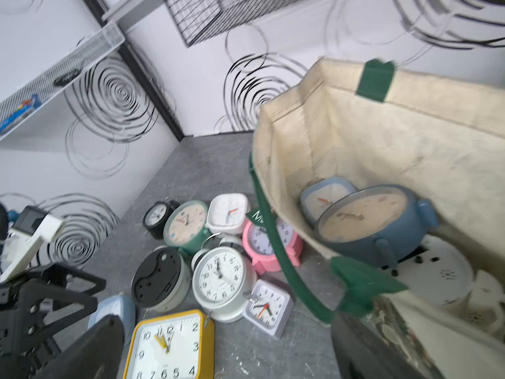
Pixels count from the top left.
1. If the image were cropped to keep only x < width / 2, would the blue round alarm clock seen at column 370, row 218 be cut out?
yes
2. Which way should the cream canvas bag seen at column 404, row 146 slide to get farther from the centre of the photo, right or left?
right
